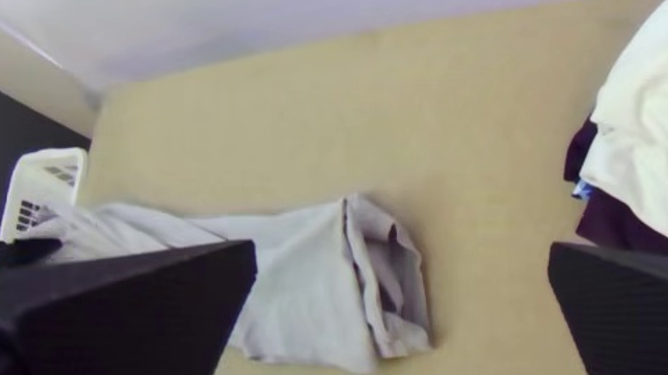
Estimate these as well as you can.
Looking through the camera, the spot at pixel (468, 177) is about 0.46 meters away.
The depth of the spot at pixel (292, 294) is 0.51 meters.
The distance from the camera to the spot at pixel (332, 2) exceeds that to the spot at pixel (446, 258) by 0.26 meters.
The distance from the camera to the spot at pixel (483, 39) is 0.49 meters.
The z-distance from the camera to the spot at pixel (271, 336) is 0.51 meters.
